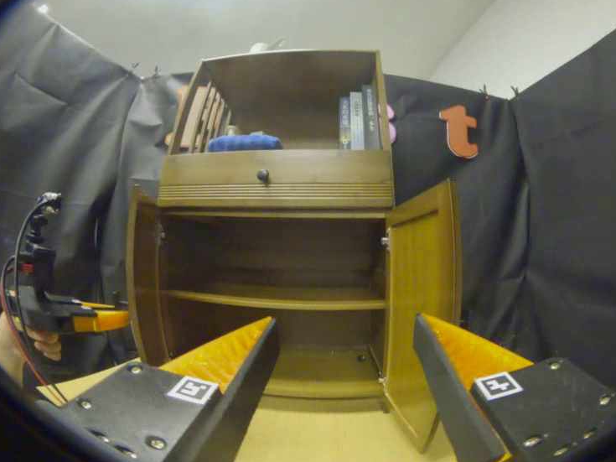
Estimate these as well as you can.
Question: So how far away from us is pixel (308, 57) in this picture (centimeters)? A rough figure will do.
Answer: Pixel (308, 57) sits about 52 cm away.

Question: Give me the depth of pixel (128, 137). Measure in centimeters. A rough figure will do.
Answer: Approximately 62 cm.

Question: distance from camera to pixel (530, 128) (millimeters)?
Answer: Somewhere near 616 mm.

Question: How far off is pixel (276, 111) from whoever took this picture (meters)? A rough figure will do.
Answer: I'd say 0.74 m.

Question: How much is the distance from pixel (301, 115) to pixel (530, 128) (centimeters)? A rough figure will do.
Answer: approx 81 cm

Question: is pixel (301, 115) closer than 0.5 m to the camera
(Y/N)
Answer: N

